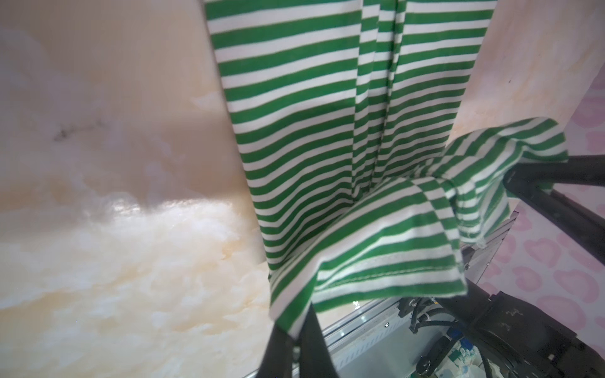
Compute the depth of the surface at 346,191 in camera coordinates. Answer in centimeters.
Depth: 14.3 centimeters.
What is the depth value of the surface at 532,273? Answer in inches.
19.7 inches.
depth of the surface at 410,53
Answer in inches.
Somewhere near 4.8 inches.
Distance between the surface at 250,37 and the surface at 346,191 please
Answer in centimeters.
Somewhere around 9.8 centimeters.
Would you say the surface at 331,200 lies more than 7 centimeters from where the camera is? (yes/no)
Yes
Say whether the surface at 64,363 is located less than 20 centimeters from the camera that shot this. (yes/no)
Yes
